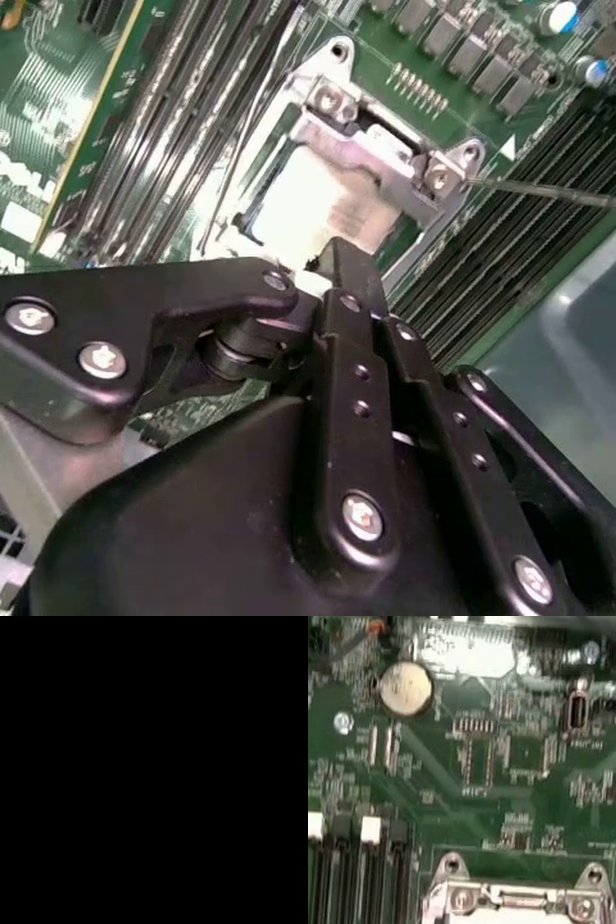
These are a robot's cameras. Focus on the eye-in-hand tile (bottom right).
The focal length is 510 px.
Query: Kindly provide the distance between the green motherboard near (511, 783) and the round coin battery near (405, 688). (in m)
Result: 0.054 meters
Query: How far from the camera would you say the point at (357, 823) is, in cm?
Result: 19.5 centimeters
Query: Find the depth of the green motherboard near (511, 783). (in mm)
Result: 198 millimeters
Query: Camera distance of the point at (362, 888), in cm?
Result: 19.1 centimeters
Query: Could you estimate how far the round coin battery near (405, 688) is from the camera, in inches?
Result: 7.7 inches
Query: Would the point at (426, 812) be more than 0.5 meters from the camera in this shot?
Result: no
